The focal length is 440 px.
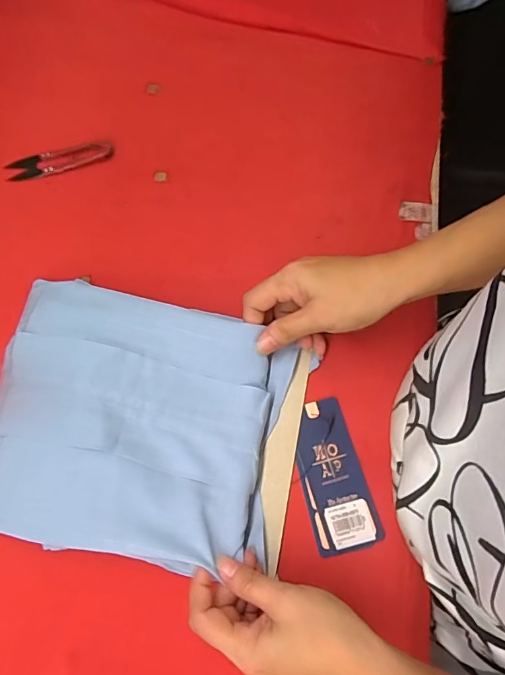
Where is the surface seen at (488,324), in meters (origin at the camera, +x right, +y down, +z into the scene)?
(0.117, -0.004, 0.227)

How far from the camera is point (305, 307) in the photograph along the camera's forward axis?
1.073 ft

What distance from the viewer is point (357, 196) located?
0.440 meters

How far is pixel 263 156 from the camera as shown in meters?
0.455

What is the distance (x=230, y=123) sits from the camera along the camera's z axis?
463 mm

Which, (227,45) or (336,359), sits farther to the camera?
(227,45)

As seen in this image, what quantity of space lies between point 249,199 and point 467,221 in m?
0.201

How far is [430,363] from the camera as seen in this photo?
275 mm

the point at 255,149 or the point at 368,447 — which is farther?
the point at 255,149

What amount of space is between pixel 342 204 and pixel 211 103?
170 millimetres

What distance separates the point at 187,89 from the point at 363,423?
0.373 meters

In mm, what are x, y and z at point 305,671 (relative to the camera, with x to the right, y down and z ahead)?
(31, 199, 239)

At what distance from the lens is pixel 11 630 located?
1.060ft

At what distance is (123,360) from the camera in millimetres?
339

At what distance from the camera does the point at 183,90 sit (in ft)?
1.553

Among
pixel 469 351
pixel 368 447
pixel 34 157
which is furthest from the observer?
pixel 34 157

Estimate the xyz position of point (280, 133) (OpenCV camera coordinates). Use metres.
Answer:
(0.026, -0.197, 0.463)

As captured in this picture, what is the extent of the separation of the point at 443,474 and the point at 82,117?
0.457 meters

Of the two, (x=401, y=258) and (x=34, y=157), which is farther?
(x=34, y=157)

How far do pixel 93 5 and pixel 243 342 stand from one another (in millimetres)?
418

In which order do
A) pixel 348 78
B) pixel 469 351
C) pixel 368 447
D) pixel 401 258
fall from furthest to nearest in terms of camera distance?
pixel 348 78 > pixel 368 447 > pixel 401 258 > pixel 469 351

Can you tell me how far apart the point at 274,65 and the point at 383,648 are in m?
0.520

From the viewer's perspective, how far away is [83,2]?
0.502m
